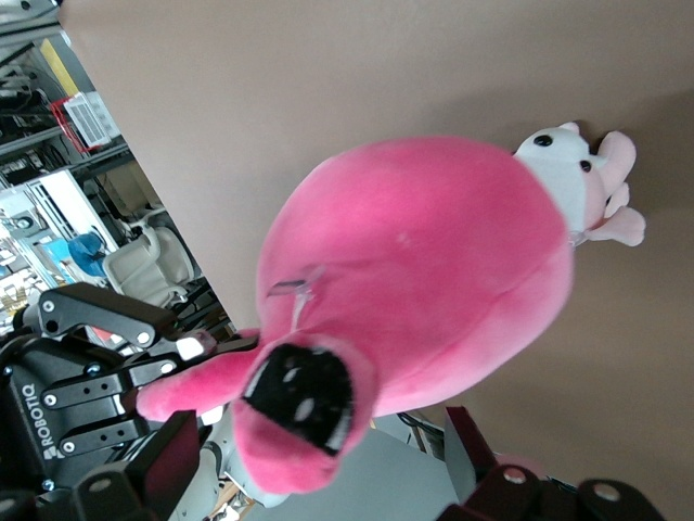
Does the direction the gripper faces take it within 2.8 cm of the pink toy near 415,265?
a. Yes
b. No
b. No
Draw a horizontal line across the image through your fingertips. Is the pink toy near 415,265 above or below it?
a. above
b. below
a. above
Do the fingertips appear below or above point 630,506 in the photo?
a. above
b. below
a. above
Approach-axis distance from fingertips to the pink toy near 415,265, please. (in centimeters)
1.5 cm.
